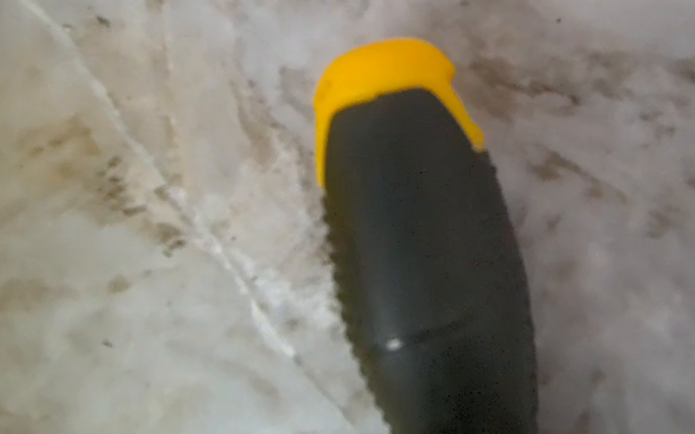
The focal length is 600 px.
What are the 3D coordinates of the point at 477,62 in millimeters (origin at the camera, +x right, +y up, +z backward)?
(21, 24, -95)

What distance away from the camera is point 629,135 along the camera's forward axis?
0.286 feet

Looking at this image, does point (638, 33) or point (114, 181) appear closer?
point (638, 33)

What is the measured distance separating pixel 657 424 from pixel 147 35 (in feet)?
0.347

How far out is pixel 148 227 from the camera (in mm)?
119

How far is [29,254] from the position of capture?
128 mm

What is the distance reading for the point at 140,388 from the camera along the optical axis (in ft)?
0.402

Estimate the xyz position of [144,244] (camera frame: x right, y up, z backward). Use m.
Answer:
(-0.033, -0.004, -0.120)

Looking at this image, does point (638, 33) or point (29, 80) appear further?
point (29, 80)

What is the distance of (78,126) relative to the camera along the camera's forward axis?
0.401 ft

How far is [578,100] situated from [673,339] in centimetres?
3.9

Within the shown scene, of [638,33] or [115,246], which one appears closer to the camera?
[638,33]

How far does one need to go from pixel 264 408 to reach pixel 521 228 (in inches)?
2.08

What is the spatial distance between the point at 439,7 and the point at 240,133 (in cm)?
4.0

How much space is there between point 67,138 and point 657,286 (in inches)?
4.12

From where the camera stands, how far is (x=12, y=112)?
0.416 feet

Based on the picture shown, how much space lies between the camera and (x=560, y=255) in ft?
0.306

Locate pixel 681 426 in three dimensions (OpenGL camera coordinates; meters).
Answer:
(0.053, -0.032, -0.089)

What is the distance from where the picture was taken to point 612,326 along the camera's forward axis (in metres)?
0.091

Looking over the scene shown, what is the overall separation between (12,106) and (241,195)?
45 millimetres

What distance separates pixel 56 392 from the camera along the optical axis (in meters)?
0.129
